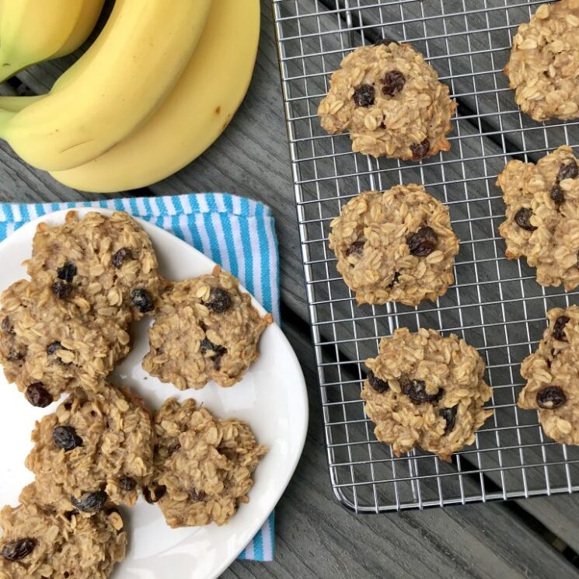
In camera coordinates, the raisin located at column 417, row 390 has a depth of 43 cm.
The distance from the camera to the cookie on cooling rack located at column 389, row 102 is 44 cm.
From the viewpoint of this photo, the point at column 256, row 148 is 49 cm away.
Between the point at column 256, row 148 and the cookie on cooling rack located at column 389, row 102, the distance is 8 cm.
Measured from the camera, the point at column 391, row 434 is 44 cm away.
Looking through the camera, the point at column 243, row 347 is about 44 cm away.
